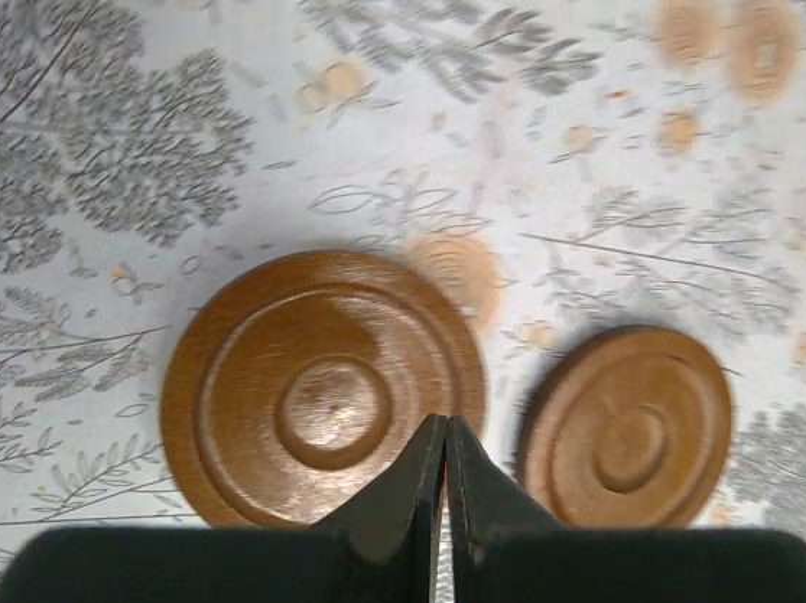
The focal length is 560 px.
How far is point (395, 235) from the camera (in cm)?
19.4
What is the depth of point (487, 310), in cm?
21.3
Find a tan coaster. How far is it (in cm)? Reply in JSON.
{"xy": [304, 378], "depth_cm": 18.4}
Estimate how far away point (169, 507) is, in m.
0.19
